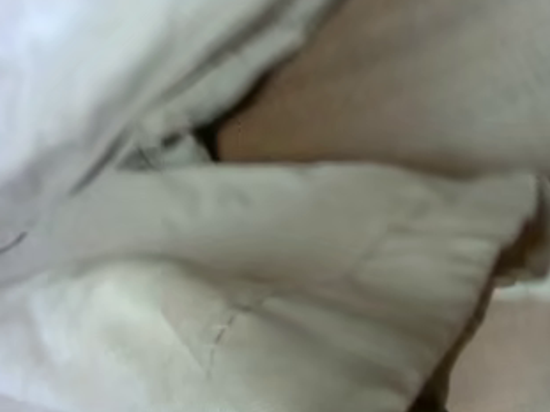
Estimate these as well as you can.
Measured from the camera, the spot at [122, 16] sits behind the spot at [536, 285] by 10.3 centimeters.
Measured point to point, the spot at [122, 16] and the spot at [536, 285] are 29.1 centimeters apart.
The z-distance from the camera to the spot at [225, 23] is 33.6 centimeters.
A string stretched from the spot at [365, 36] to the spot at [322, 105] would measure 4.4 centimeters.
